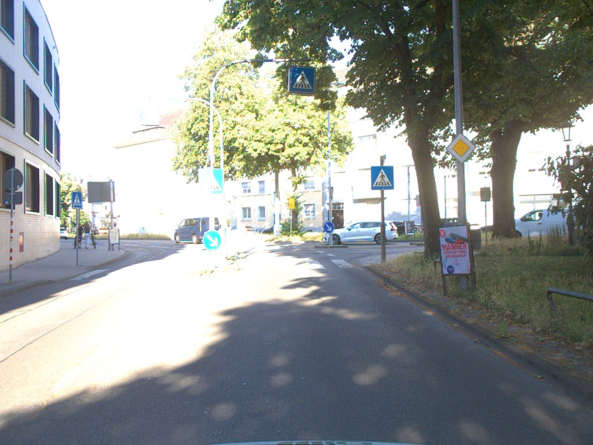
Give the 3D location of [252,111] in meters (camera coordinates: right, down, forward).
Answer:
(-3.51, -8.37, 47.31)

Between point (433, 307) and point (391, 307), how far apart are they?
732 mm

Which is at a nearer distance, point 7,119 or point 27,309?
point 27,309

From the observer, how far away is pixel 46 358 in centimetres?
694

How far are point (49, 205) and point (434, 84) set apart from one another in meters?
22.2

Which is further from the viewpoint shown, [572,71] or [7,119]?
[7,119]

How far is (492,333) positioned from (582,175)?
16.7 ft

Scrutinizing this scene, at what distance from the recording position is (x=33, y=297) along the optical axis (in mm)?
13582

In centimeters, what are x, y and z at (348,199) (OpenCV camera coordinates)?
(547, -229, 6303)

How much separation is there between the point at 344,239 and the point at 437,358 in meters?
30.9

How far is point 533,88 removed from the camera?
1596cm

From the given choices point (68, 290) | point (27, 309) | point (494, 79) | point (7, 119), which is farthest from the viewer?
point (7, 119)

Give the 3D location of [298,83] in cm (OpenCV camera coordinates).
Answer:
(5, -409, 1852)

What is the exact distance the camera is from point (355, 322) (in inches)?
361

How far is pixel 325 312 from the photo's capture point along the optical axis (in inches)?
404

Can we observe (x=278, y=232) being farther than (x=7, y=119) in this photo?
Yes

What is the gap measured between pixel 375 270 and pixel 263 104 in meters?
32.5

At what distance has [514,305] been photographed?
29.4 feet

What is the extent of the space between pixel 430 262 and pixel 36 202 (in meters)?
18.5

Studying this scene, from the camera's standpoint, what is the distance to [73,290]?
14.6 m

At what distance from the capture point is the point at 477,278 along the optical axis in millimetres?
11526

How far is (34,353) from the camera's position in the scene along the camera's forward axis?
719 cm

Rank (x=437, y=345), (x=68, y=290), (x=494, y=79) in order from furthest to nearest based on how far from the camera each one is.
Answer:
(x=494, y=79) → (x=68, y=290) → (x=437, y=345)
